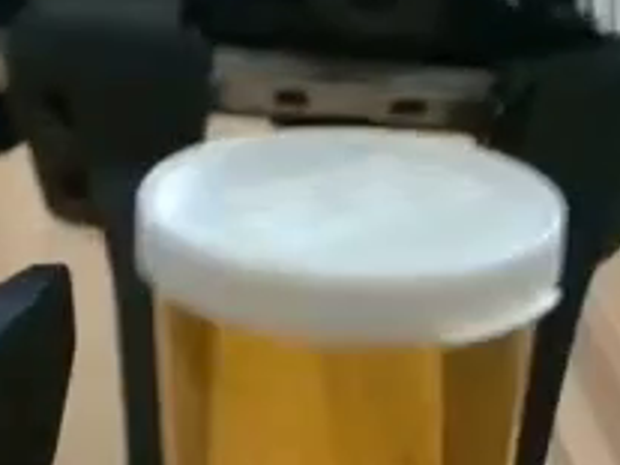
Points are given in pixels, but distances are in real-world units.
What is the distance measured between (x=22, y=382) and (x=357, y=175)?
39 millimetres

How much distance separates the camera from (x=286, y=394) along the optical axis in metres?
0.088

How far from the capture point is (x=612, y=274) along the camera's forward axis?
0.422 m

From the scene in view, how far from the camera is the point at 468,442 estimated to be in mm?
92

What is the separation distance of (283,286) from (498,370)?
0.022 metres

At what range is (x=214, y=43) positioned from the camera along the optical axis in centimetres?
14.7

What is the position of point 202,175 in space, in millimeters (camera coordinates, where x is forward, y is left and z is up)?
(101, 11, 6)

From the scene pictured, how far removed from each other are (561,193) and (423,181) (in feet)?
0.163

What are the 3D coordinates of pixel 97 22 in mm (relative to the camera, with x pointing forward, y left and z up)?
(133, 30, 29)

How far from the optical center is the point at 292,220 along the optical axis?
0.300 ft

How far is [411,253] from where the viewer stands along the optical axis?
87 mm

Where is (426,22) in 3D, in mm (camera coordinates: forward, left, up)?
(145, -18, 32)

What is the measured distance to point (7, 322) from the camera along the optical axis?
0.088 meters

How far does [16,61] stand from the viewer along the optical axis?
135 millimetres

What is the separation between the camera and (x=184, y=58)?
135 millimetres
